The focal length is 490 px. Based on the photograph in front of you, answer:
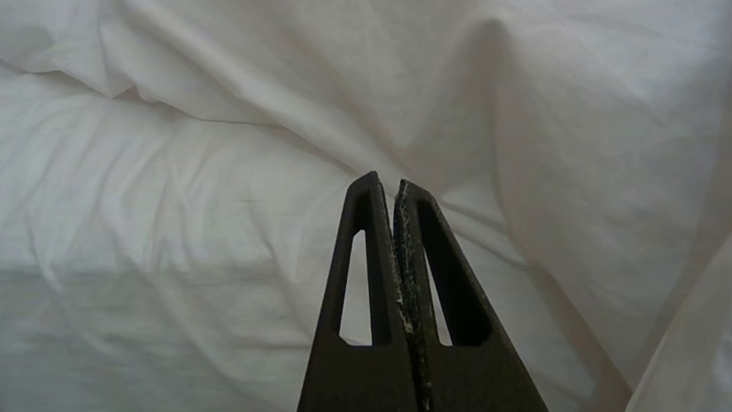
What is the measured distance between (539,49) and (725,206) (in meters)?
0.08

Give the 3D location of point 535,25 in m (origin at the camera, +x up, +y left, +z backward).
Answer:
(0.056, -0.053, -0.154)

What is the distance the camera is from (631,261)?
18.6 cm

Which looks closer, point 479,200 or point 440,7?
point 440,7

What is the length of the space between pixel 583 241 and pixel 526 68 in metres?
0.07

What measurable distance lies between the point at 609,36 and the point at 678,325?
10.6cm

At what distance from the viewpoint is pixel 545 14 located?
0.15 metres

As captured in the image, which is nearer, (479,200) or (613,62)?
(613,62)

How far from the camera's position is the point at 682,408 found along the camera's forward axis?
0.16 metres

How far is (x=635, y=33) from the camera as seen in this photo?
6.18 inches

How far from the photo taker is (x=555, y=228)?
196 mm

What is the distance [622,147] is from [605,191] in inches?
0.69

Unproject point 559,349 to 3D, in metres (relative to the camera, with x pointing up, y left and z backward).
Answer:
(-0.077, -0.104, -0.259)

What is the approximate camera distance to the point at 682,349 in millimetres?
169

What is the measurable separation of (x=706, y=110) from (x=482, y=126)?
2.82 inches

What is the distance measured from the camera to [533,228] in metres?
0.20

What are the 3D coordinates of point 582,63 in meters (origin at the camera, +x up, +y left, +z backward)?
(0.045, -0.069, -0.156)

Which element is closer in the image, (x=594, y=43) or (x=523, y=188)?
(x=594, y=43)

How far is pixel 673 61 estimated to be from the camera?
0.16 m

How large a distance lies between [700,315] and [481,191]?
8.6cm

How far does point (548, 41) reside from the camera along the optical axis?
15.4 cm
